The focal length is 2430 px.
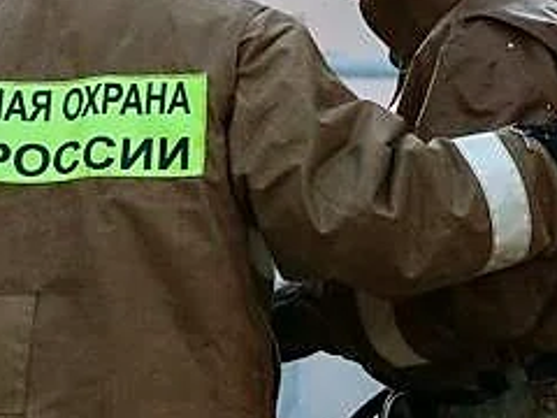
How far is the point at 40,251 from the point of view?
284 cm

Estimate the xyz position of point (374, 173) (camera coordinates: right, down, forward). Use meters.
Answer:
(0.11, -0.04, 2.77)

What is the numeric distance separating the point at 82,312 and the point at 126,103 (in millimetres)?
249

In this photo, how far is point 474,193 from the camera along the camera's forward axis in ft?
9.29

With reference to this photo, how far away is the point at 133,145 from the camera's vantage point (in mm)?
2822

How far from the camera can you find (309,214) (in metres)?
2.77

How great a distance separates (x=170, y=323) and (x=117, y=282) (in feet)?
0.26

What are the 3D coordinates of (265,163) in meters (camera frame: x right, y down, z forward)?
(-0.01, -0.05, 2.78)

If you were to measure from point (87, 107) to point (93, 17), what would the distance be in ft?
0.41

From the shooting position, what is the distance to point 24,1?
9.79ft

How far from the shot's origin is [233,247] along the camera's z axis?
2.84 m

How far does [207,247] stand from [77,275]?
6.0 inches

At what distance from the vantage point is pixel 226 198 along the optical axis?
2.82 meters

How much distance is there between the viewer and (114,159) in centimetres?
282

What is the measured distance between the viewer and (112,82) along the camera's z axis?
2.86m

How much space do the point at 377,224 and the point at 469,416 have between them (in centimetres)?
52

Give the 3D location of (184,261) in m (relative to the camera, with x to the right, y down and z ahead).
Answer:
(-0.11, 0.06, 2.80)

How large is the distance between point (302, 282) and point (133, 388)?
50 centimetres
